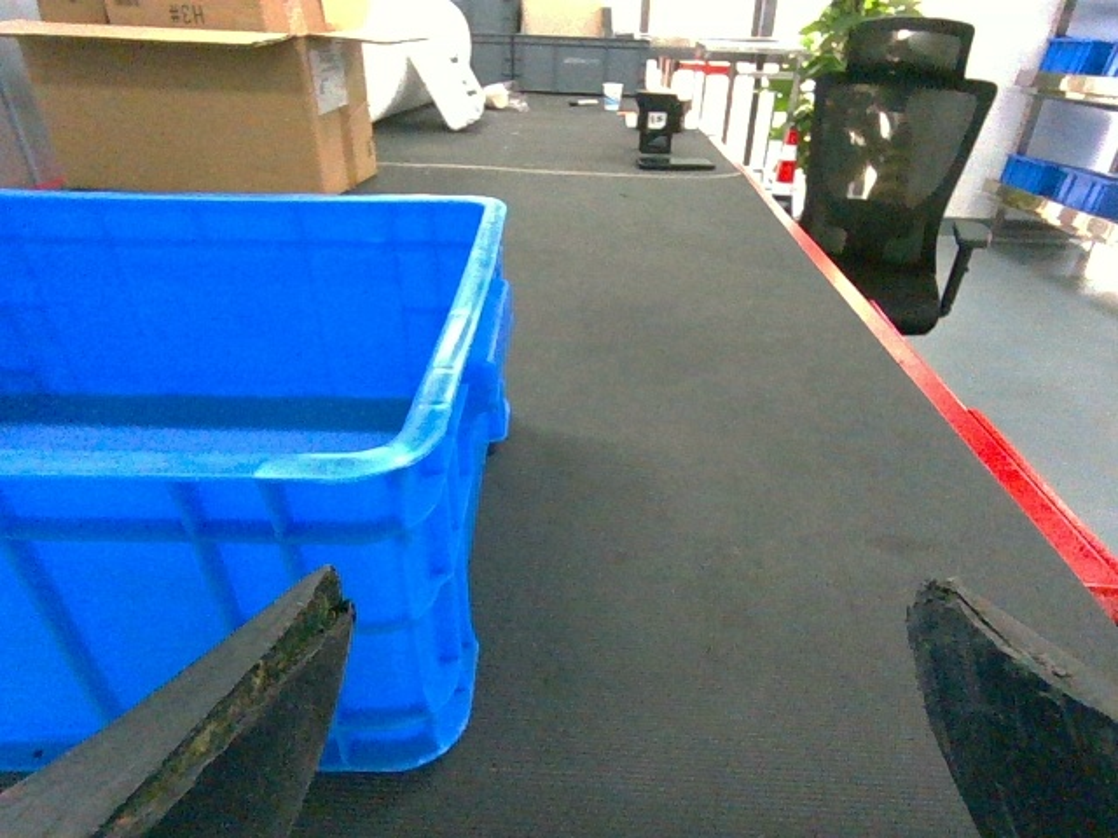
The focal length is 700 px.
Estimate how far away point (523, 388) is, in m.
0.614
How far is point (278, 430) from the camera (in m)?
0.516
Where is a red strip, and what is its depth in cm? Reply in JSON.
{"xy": [1029, 487], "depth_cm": 51.9}
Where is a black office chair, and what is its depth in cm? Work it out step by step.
Pixel: (891, 159)
Endpoints: (810, 156), (958, 182)
Size in pixels = sqrt((958 - 810)^2 + (182 - 156)^2) = 150 px
True size ≈ 42.3 cm
Depth = focal length * true size / size in pixels = 700 * 42.3 / 150 = 197.4 cm
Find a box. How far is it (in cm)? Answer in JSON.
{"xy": [210, 578], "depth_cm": 23.6}
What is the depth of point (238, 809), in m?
0.075
